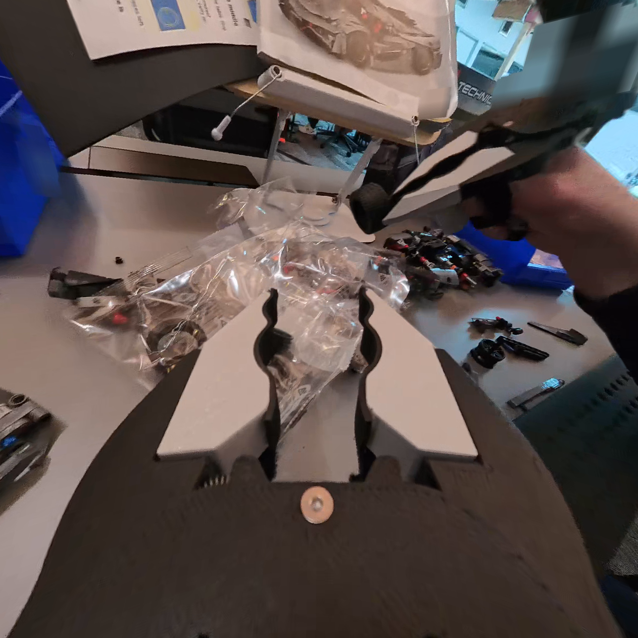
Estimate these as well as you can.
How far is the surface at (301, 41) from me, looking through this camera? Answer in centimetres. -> Looks like 28.5 cm.
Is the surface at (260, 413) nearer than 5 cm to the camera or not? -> No
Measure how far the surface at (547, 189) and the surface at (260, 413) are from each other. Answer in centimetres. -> Estimated: 26.6 cm.
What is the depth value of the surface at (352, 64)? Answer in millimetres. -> 314 mm from the camera.
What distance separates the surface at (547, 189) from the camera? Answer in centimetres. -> 20.6 cm or so.
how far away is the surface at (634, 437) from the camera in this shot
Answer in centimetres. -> Looks like 27.6 cm.
